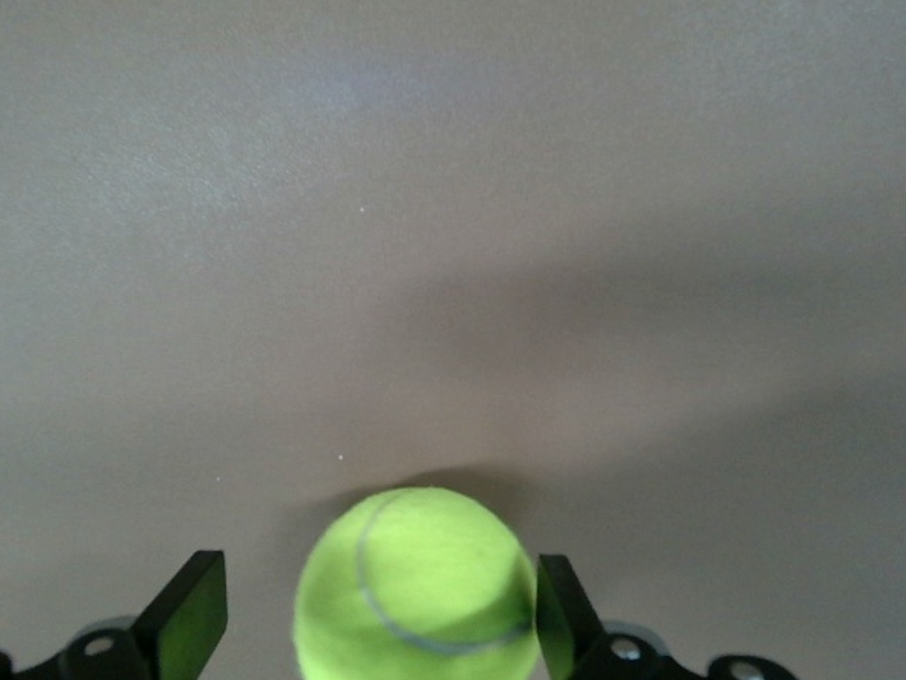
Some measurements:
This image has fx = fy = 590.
* **Euclidean distance to the tennis ball from fingertips:** 3 cm
